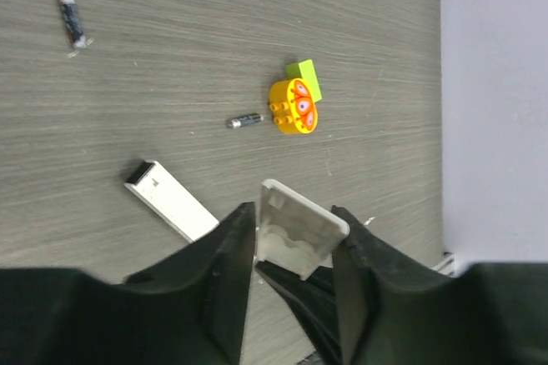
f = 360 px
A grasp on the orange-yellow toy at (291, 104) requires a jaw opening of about 4.8 cm.
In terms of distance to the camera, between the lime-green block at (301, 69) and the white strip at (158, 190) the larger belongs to the lime-green block.
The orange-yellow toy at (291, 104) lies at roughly 40.0 cm from the camera.
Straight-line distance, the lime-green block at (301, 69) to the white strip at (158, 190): 21.4 cm.
